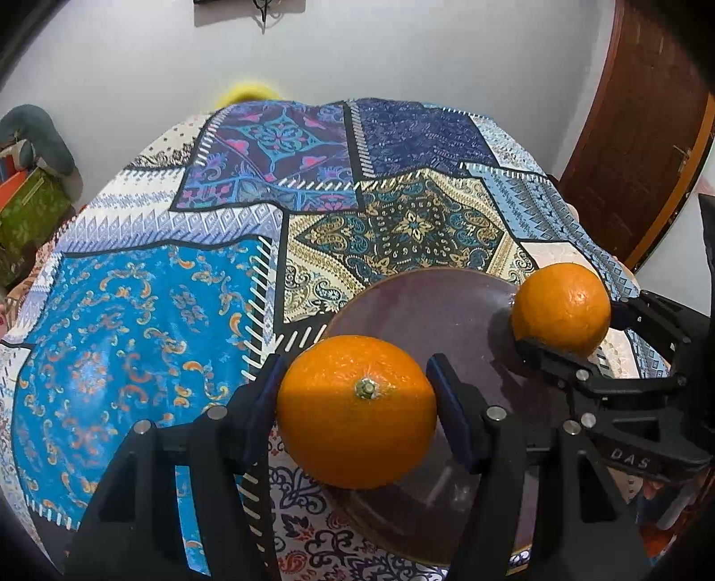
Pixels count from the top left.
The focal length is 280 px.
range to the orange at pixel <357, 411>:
8.1 cm
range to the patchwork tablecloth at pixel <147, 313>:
15.1 cm
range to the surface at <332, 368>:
9.0 cm
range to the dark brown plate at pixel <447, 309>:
18.3 cm
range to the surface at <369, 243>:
23.9 cm
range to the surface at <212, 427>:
6.3 cm
